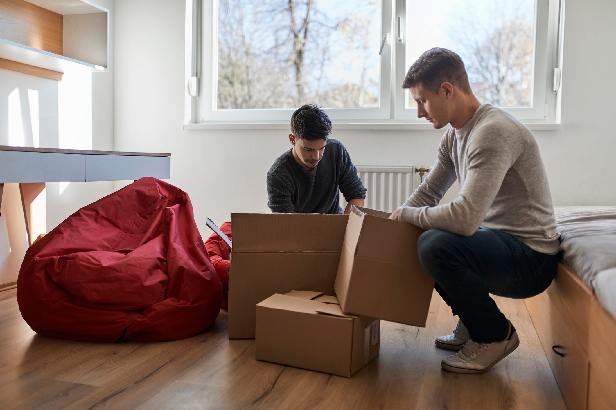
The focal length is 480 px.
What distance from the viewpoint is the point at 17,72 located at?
245cm

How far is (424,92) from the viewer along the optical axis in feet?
4.40

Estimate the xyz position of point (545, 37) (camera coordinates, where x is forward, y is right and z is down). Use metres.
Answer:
(2.56, 1.26, -0.89)

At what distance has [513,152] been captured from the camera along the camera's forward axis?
48.1 inches

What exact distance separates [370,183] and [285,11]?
1187mm

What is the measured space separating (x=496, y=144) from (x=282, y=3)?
2.12 metres

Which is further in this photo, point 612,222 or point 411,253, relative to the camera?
point 612,222

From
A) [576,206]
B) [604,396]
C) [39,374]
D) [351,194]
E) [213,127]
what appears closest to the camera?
[604,396]

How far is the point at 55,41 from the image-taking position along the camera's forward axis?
267 centimetres

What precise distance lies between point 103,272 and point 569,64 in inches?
92.9

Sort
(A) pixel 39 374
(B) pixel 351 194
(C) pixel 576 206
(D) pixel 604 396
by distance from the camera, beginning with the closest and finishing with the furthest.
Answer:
1. (D) pixel 604 396
2. (A) pixel 39 374
3. (B) pixel 351 194
4. (C) pixel 576 206

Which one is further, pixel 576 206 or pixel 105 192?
pixel 105 192

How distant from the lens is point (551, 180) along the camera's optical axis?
8.18ft

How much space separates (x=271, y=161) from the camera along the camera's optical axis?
2.88m

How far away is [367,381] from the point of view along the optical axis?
50.9 inches

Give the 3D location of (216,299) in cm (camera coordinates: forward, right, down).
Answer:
(168, -32, 33)

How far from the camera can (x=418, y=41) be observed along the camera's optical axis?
2.74 meters

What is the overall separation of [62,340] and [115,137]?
1.89 m

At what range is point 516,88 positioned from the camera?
2.65m

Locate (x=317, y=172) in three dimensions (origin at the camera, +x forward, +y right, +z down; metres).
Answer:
(1.96, 0.04, -0.13)

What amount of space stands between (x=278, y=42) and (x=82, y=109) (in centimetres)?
125

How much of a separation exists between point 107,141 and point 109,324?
1904mm

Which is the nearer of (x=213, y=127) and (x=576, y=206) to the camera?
(x=576, y=206)
